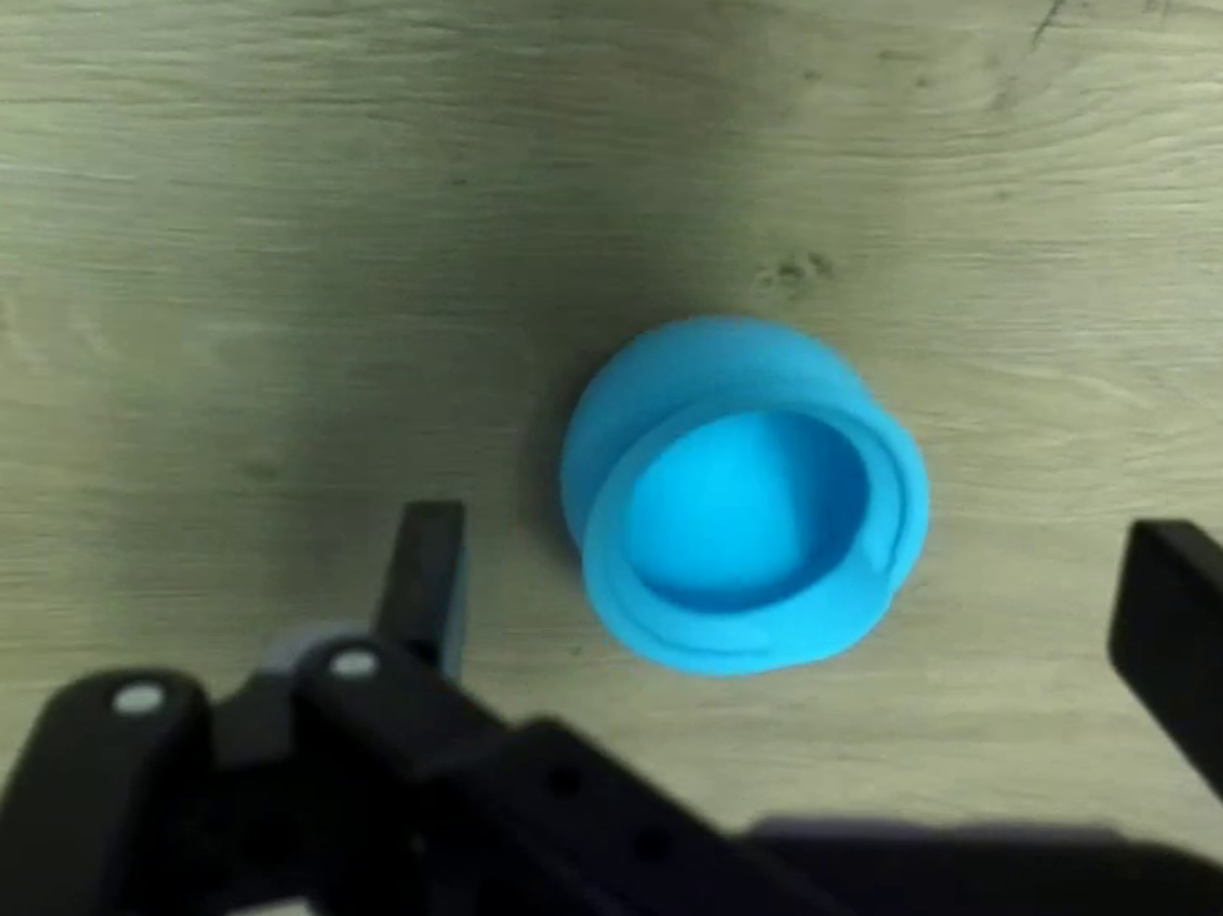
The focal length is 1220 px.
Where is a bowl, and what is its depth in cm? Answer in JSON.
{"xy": [738, 632], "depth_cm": 36.7}
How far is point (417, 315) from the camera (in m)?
0.37
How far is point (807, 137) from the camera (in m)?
0.36
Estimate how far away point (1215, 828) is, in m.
0.56
